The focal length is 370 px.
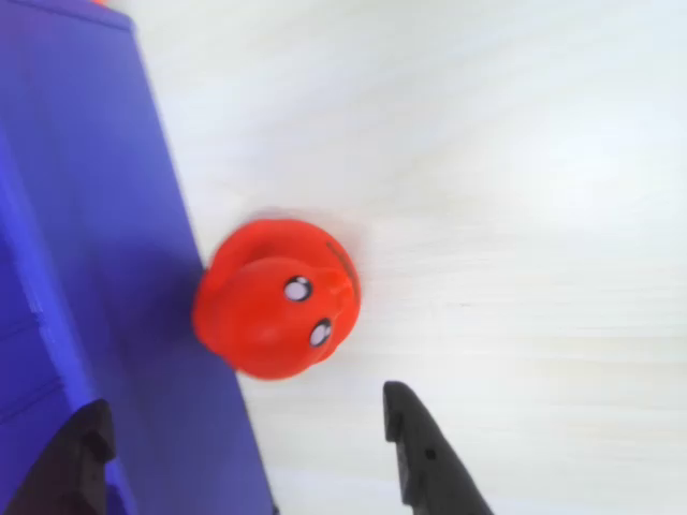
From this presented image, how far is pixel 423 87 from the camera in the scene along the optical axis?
13.0 centimetres

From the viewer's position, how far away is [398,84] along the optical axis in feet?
0.43

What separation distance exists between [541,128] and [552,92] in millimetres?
11

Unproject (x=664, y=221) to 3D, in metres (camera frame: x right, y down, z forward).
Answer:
(0.108, -0.018, 0.113)

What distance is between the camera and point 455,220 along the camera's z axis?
0.13m

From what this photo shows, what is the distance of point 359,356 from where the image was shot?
156 mm

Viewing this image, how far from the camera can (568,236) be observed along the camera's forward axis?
0.401 ft

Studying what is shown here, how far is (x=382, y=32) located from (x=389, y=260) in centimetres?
8.0

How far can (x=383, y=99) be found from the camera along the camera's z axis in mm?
135

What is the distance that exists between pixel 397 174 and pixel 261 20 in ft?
0.26

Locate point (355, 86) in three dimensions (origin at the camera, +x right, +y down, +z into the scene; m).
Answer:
(0.016, -0.072, 0.137)

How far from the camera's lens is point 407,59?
130mm

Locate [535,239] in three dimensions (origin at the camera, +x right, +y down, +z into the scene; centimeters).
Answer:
(7.4, -1.4, 12.6)

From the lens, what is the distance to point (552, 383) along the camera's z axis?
0.430ft

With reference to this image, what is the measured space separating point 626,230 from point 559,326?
36 mm

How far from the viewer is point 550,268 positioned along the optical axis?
12.5cm

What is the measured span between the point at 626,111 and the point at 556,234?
0.134ft

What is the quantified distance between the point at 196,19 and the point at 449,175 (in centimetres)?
12.0
